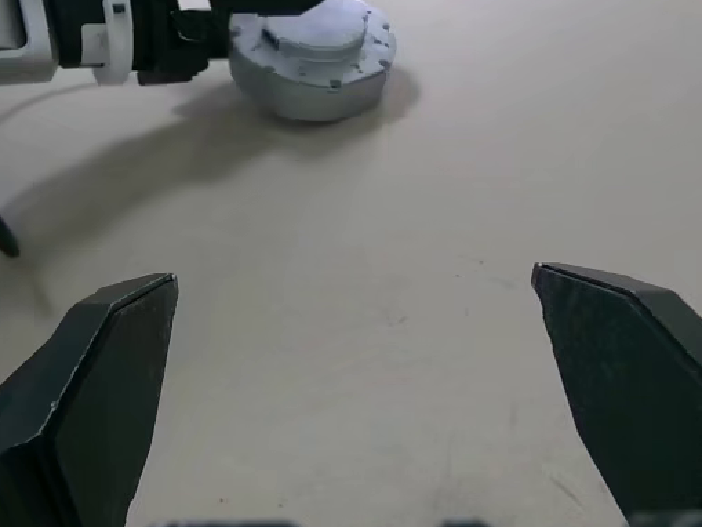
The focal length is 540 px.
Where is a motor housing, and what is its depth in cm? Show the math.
Position in the image: (302, 91)
Opposite edges: (235, 79), (394, 41)
Apparent size = sqrt((394 - 235)^2 + (79 - 41)^2) = 163 px
True size: about 9.0 cm
Distance = focal length * true size / apparent size = 540 * 9.0 / 163 = 29.8 cm
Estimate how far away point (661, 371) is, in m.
0.07
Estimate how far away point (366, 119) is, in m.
0.29
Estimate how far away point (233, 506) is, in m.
0.15
